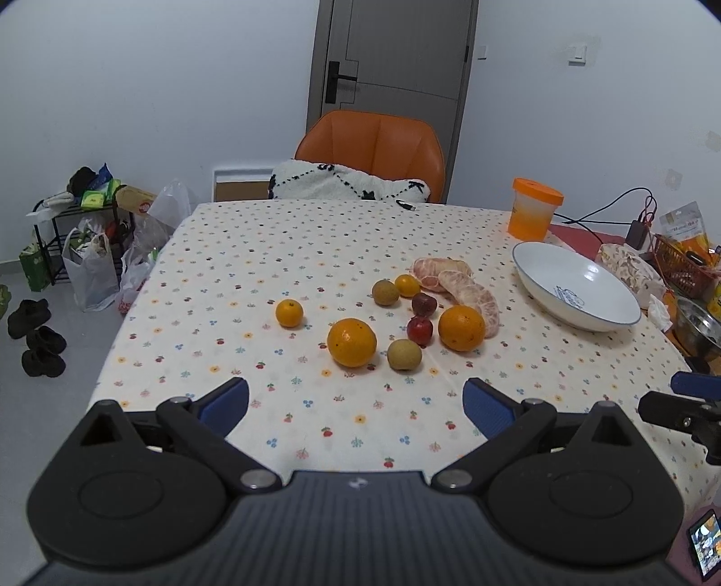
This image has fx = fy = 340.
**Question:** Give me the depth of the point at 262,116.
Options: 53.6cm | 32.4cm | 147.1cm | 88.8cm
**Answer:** 147.1cm

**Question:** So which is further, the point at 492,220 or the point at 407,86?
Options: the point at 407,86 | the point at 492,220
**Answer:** the point at 407,86

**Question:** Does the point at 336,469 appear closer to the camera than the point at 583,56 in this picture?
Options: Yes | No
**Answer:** Yes

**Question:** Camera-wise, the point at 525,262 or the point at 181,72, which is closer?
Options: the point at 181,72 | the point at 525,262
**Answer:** the point at 525,262

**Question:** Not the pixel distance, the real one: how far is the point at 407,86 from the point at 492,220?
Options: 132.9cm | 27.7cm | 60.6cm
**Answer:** 132.9cm

